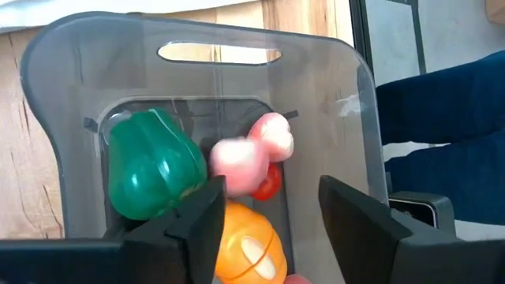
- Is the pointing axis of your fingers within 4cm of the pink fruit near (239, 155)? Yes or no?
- Yes
